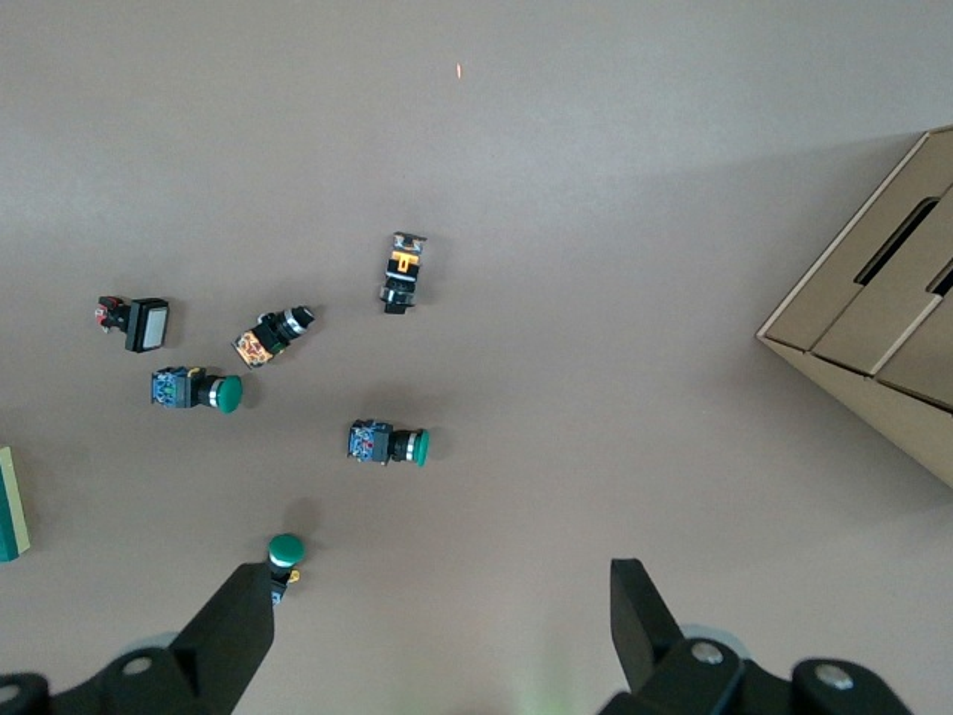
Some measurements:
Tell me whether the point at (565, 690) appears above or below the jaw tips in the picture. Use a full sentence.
The point at (565, 690) appears below the jaw tips in the picture.
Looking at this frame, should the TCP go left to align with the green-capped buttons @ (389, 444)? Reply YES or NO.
YES
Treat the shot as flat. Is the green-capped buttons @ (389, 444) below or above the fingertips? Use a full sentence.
In the shot, the green-capped buttons @ (389, 444) is above the fingertips.
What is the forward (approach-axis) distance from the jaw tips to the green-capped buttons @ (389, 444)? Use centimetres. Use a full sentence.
Ignoring sideways offset, the green-capped buttons @ (389, 444) is ahead of the fingertips along the gripper's pointing direction by 41.2 centimetres.
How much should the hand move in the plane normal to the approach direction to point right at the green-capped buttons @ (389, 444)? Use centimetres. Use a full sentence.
The in-plane displacement from the gripper axis to the green-capped buttons @ (389, 444) amounts to 7.7 centimetres left and 7.3 centimetres down.
